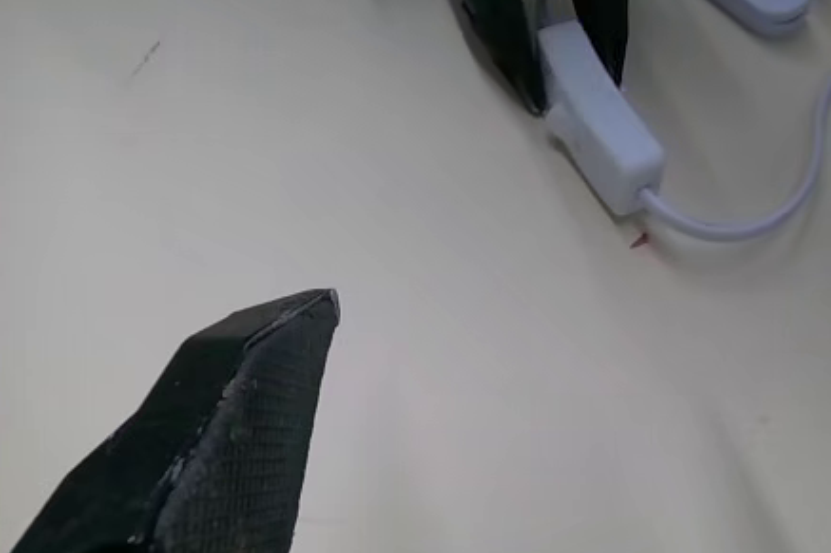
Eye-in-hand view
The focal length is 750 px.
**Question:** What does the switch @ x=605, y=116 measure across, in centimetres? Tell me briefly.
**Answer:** The switch @ x=605, y=116 is approximately 2.4 centimetres in width.

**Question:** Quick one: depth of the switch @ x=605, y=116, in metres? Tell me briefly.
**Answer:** In this image, the depth of the switch @ x=605, y=116 is roughly 0.202 metres.

